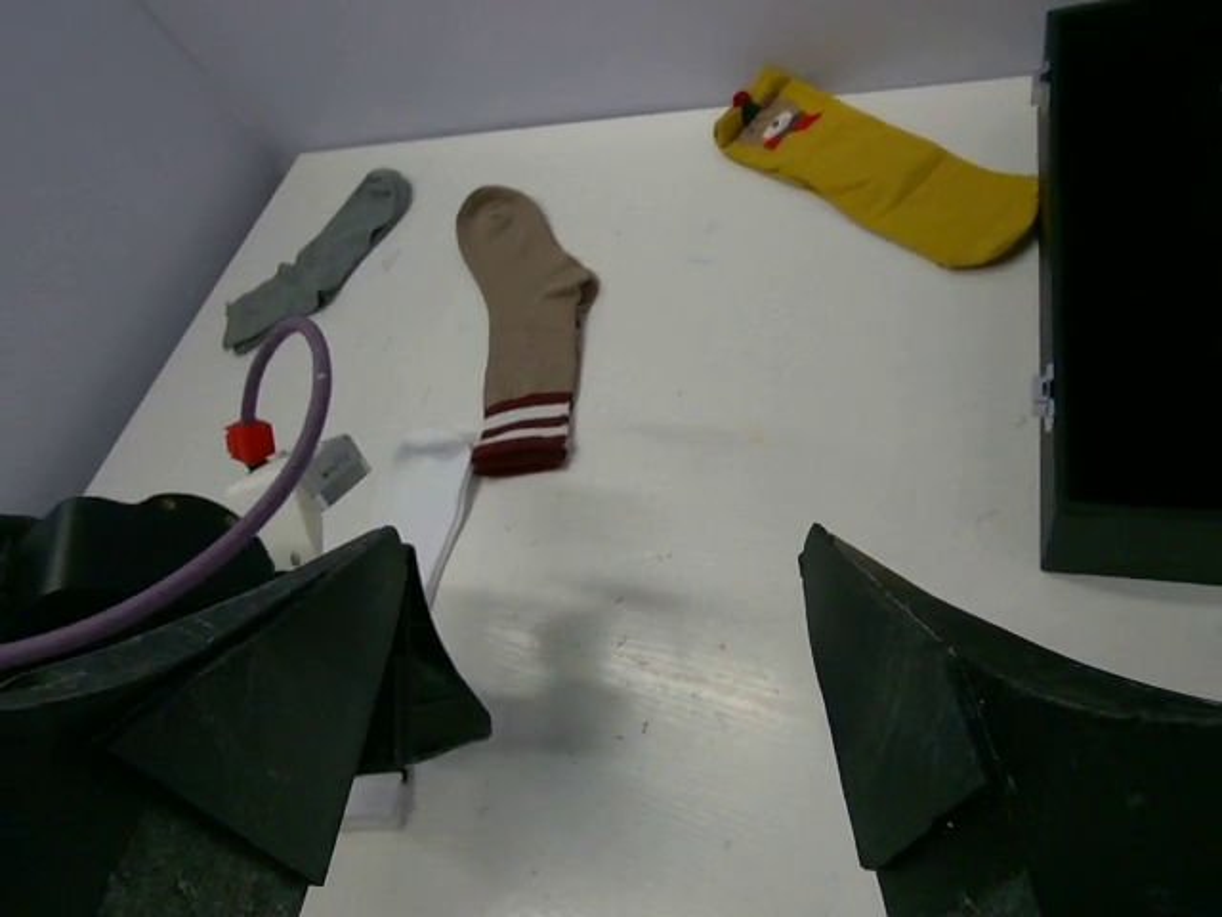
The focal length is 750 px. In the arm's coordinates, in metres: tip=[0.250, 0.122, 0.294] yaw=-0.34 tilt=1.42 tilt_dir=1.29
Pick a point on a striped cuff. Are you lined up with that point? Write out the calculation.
Striped cuff: at (524, 438)
Going straight down, the gripper lands at: (833, 759)
Error right in the picture: about -0.190 m
Error up in the picture: about 0.228 m
Picture right, in the arm's axes = (cos(yaw), sin(yaw)) = (cos(-0.34), sin(-0.34)) = (0.943, -0.333)
Picture up, in the arm's axes = (-sin(yaw), cos(yaw)) = (0.333, 0.943)
Move = error right * picture right + error up * picture up = -0.190 * (0.943, -0.333) + 0.228 * (0.333, 0.943) = (-0.103, 0.278) m
New position = tip + move = (0.250, 0.122) + (-0.103, 0.278) = (0.147, 0.400) m
Length of the move = sqrt((-0.103)^2 + 0.278^2) = 0.296 m
Lined up (within 0.02 m)? 0.296 >= 0.02, so no
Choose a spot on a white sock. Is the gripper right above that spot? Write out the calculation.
White sock: at (422, 495)
Going straight down, the gripper lands at: (833, 759)
Error right in the picture: about -0.279 m
Error up in the picture: about 0.200 m
Picture right, in the arm's axes = (cos(yaw), sin(yaw)) = (cos(-0.34), sin(-0.34)) = (0.943, -0.333)
Picture up, in the arm's axes = (-sin(yaw), cos(yaw)) = (0.333, 0.943)
Move = error right * picture right + error up * picture up = -0.279 * (0.943, -0.333) + 0.200 * (0.333, 0.943) = (-0.196, 0.282) m
New position = tip + move = (0.250, 0.122) + (-0.196, 0.282) = (0.054, 0.404) m
Length of the move = sqrt((-0.196)^2 + 0.282^2) = 0.343 m
Lined up (within 0.02 m)? 0.343 >= 0.02, so no
